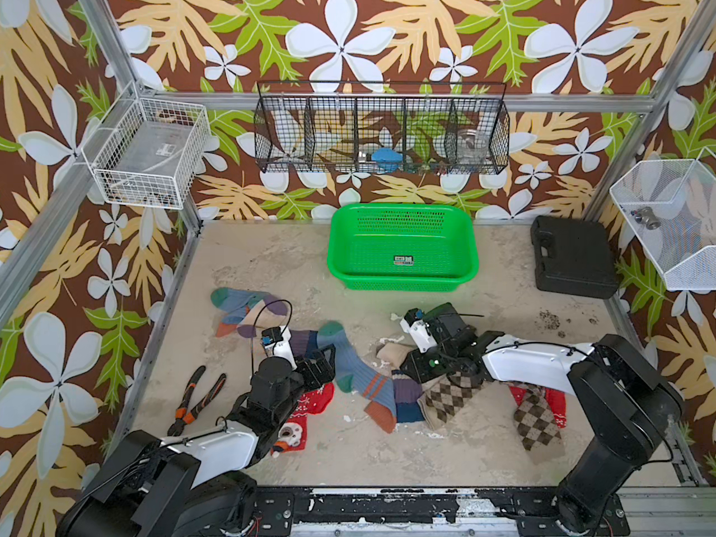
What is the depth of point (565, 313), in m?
1.033
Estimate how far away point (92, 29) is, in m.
0.810
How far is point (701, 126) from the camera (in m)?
0.836
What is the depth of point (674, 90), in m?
0.914
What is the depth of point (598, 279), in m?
1.037
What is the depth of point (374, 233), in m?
1.186
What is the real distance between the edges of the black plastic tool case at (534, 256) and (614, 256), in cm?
20.5
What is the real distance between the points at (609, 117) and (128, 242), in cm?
118.3
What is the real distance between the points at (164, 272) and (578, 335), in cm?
107.4
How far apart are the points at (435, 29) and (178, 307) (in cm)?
89.1
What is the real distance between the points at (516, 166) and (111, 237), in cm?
99.9
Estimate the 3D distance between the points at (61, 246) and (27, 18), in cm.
36.9
